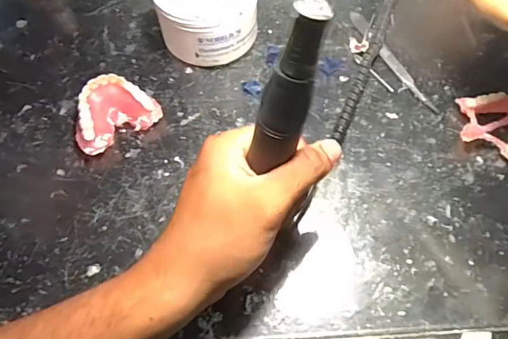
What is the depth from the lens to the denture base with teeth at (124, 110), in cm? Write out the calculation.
Opposite edges: (76, 143), (156, 101)
Actual size across the line of sight ≈ 7.4 cm
Size in the image = √((156 - 76)² + (143 - 101)²) = 90 px
Focal length ≈ 440 px
Depth = focal length × actual size / size in the image = 440 × 7.4 / 90 = 36.2 cm
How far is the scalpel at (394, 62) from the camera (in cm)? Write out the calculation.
Opposite edges: (353, 11), (435, 113)
Actual size across the line of sight ≈ 12.4 cm
Size in the image = √((435 - 353)² + (113 - 11)²) = 131 px
Depth = focal length × actual size / size in the image = 440 × 12.4 / 131 = 41.6 cm
